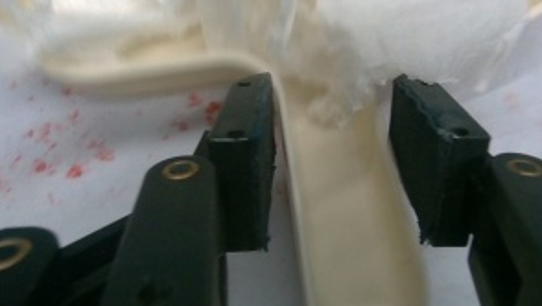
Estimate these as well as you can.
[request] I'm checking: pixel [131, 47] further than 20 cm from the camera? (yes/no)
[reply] No
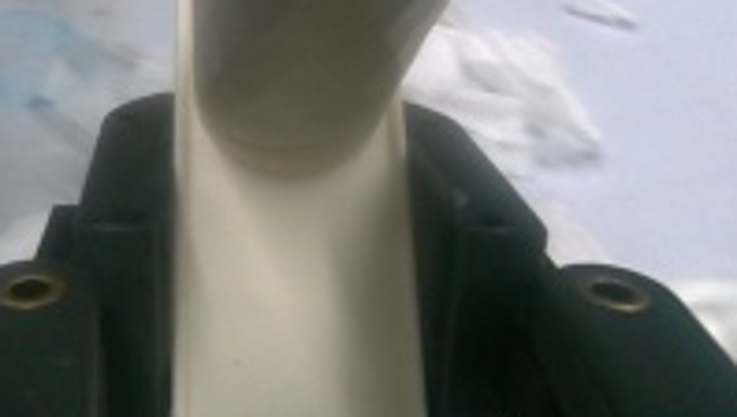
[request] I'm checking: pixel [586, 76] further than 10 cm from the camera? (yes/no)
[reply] Yes
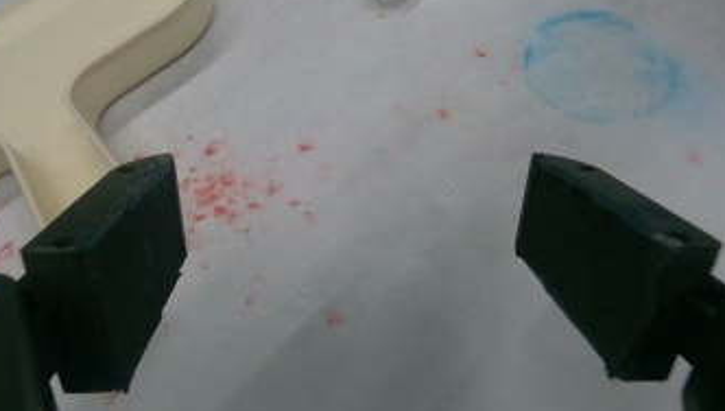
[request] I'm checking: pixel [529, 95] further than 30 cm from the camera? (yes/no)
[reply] No
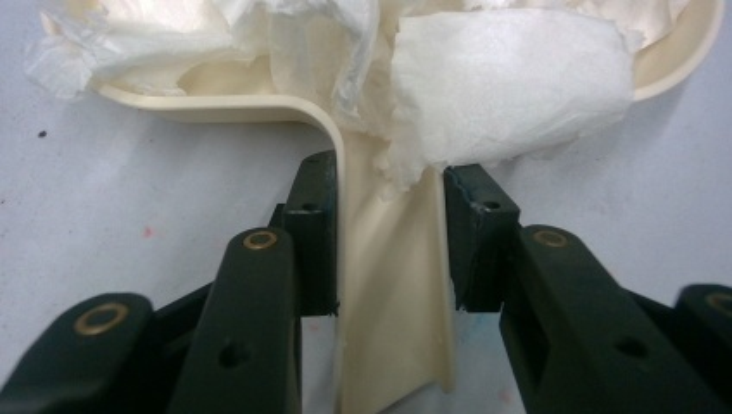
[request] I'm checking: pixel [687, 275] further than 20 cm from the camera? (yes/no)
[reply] No
